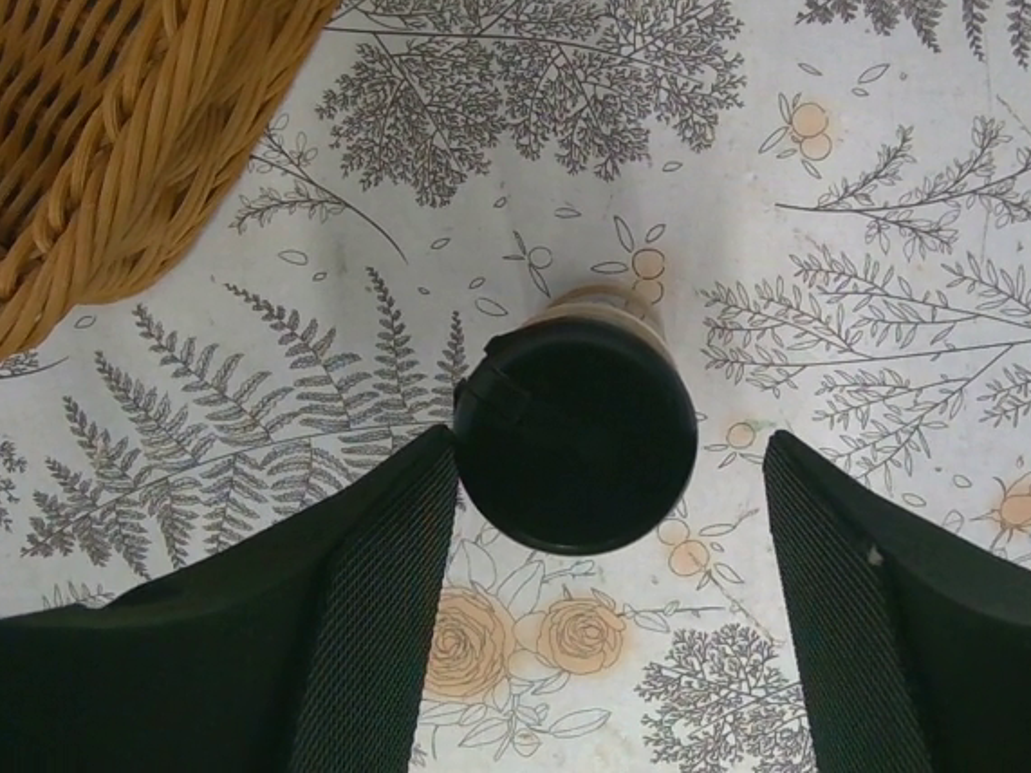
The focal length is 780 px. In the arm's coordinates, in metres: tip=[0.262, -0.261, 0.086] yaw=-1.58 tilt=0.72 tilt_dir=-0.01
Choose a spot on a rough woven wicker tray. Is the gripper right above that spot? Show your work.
Rough woven wicker tray: at (87, 37)
Going straight down, the gripper lands at: (613, 445)
Offset right in the picture ≈ -0.143 m
Offset up in the picture ≈ 0.092 m
Picture right, in the arm's axes = (cos(yaw), sin(yaw)) = (cos(-1.58), sin(-1.58)) = (-0.009, -1.000)
Picture up, in the arm's axes = (-sin(yaw), cos(yaw)) = (1.000, -0.009)
Move = offset right × picture right + offset up × picture up = -0.143 × (-0.009, -1.000) + 0.092 × (1.000, -0.009) = (0.093, 0.142) m
Goal = tip + move = (0.262, -0.261) + (0.093, 0.142) = (0.355, -0.119) m
Distance to move = √(0.093² + 0.142²) = 0.170 m
Lined up (within 0.02 m)? 0.170 ≥ 0.02, so no
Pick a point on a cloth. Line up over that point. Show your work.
Cloth: at (957, 149)
Going straight down, the gripper lands at: (613, 445)
Offset right in the picture ≈ 0.098 m
Offset up in the picture ≈ 0.065 m
Picture right, in the arm's axes = (cos(yaw), sin(yaw)) = (cos(-1.58), sin(-1.58)) = (-0.009, -1.000)
Picture up, in the arm's axes = (-sin(yaw), cos(yaw)) = (1.000, -0.009)
Move = offset right × picture right + offset up × picture up = 0.098 × (-0.009, -1.000) + 0.065 × (1.000, -0.009) = (0.064, -0.099) m
Goal = tip + move = (0.262, -0.261) + (0.064, -0.099) = (0.326, -0.360) m
Distance to move = √(0.064² + (-0.099)²) = 0.118 m
Lined up already (within 0.02 m)? 0.118 ≥ 0.02, so no
